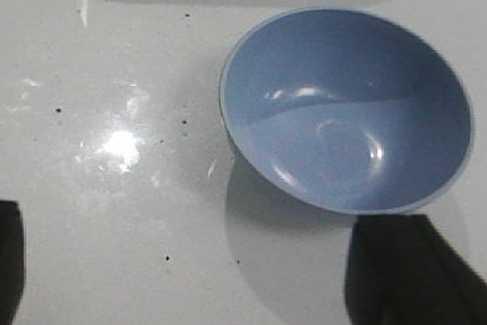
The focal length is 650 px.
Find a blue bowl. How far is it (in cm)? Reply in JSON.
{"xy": [343, 107], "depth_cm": 40.2}
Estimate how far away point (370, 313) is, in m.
0.098
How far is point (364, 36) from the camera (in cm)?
38.8
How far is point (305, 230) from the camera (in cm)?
36.0
